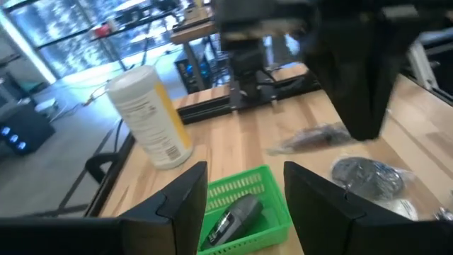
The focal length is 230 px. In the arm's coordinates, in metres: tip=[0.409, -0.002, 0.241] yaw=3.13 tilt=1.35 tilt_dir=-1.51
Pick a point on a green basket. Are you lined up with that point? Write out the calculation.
Green basket: at (253, 181)
Where the gripper would land if lowered straight down: below the picture
Gap right in the picture ~ -0.034 m
Gap up in the picture ~ 0.192 m
Picture right, in the arm's axes = (cos(yaw), sin(yaw)) = (cos(3.13), sin(3.13)) = (-1.000, 0.012)
Picture up, in the arm's axes = (-sin(yaw), cos(yaw)) = (-0.012, -1.000)
Move = gap right * picture right + gap up * picture up = -0.034 * (-1.000, 0.012) + 0.192 * (-0.012, -1.000) = (0.032, -0.192) m
Target = tip + move = (0.409, -0.002) + (0.032, -0.192) = (0.441, -0.194) m
Length of the move = sqrt(0.032**2 + (-0.192)**2) = 0.195 m
Lined up (within 0.02 m)? 0.195 >= 0.02, so no
